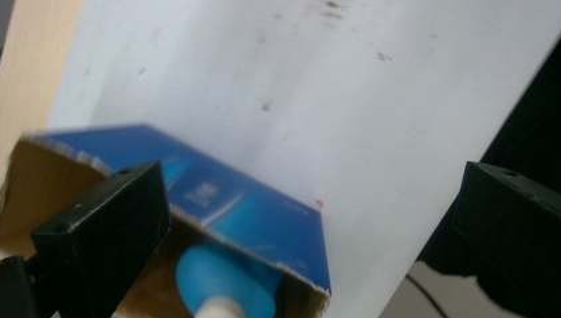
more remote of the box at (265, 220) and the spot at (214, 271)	the box at (265, 220)
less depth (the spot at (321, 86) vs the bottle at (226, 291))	the bottle at (226, 291)
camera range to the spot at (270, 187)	36.4 cm
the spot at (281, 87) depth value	34.2 cm
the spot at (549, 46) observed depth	31.3 cm
